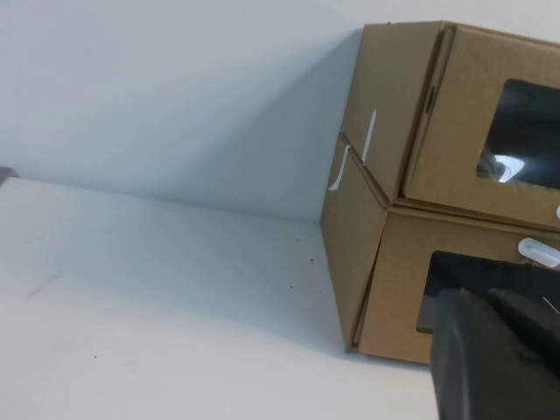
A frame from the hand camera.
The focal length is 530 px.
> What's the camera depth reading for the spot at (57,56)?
The range from the camera to the spot at (57,56) is 0.619 m.
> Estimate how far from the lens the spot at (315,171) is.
The camera sees the spot at (315,171) at a depth of 0.693 m.
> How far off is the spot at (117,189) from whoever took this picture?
The image puts the spot at (117,189) at a depth of 0.690 m.
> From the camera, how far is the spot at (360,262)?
From the viewpoint of this photo, the spot at (360,262) is 0.439 m away.
